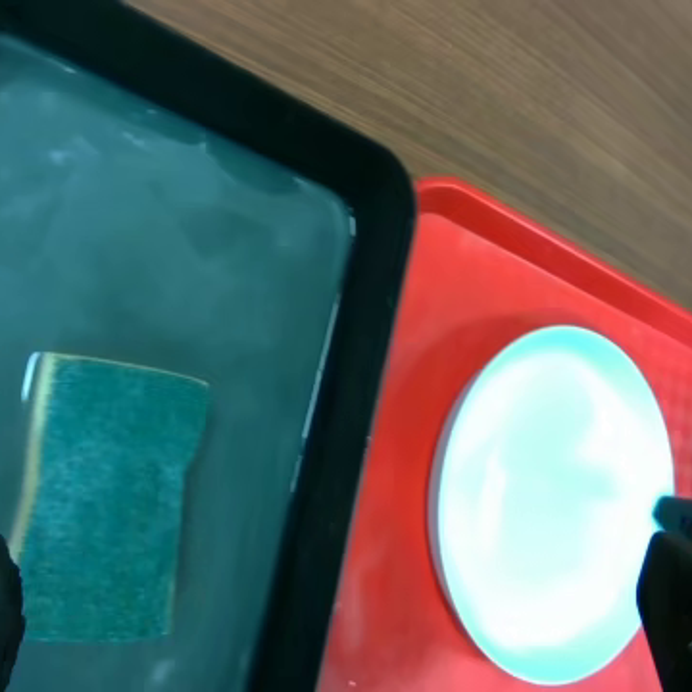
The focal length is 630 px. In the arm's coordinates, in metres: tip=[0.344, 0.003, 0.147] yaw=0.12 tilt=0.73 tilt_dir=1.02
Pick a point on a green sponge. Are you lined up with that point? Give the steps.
Green sponge: at (108, 494)
Where the gripper would land, going straight down: (134, 477)
Offset right in the picture ≈ -0.008 m
Offset up in the picture ≈ -0.005 m
Picture right, in the arm's axes = (cos(yaw), sin(yaw)) = (cos(0.12), sin(0.12)) = (0.993, 0.120)
Picture up, in the arm's axes = (-sin(yaw), cos(yaw)) = (-0.120, 0.993)
Move = offset right × picture right + offset up × picture up = -0.008 × (0.993, 0.120) + (-0.005) × (-0.120, 0.993) = (-0.007, -0.006) m
Goal = tip + move = (0.344, 0.003) + (-0.007, -0.006) = (0.337, -0.003) m
Length of the move = √((-0.007)² + (-0.006)²) = 0.009 m
Lined up (within 0.02 m)? 0.009 < 0.02, so yes
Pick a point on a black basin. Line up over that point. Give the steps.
Black basin: at (195, 229)
Where the gripper would land, going straight down: (134, 477)
Offset right in the picture ≈ 0.027 m
Offset up in the picture ≈ 0.095 m
Picture right, in the arm's axes = (cos(yaw), sin(yaw)) = (cos(0.12), sin(0.12)) = (0.993, 0.120)
Picture up, in the arm's axes = (-sin(yaw), cos(yaw)) = (-0.120, 0.993)
Move = offset right × picture right + offset up × picture up = 0.027 × (0.993, 0.120) + 0.095 × (-0.120, 0.993) = (0.015, 0.098) m
Goal = tip + move = (0.344, 0.003) + (0.015, 0.098) = (0.359, 0.101) m
Length of the move = √(0.015² + 0.098²) = 0.099 m
Lined up already (within 0.02 m)? 0.099 ≥ 0.02, so no
